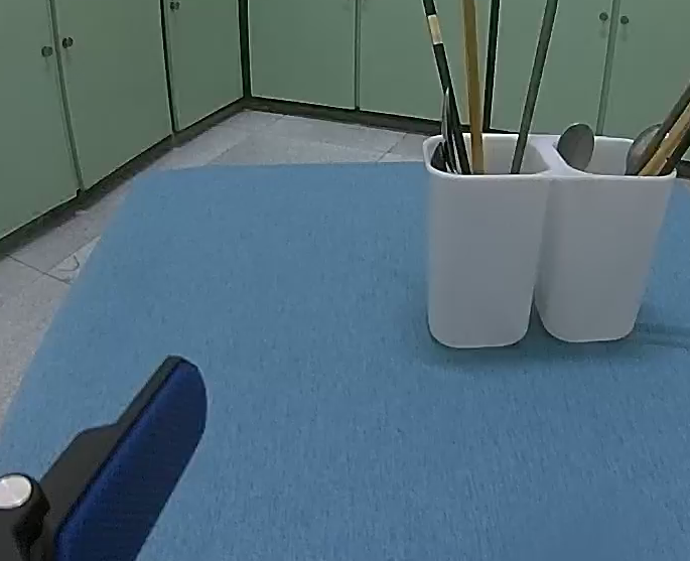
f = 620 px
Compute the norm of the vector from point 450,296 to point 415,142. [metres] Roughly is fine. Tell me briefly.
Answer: ~1.7 meters
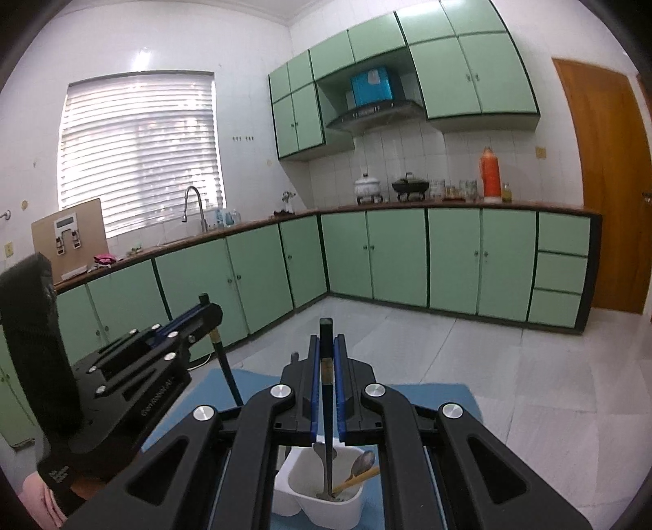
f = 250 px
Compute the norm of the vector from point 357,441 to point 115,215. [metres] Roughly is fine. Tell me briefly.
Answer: ~2.0 meters
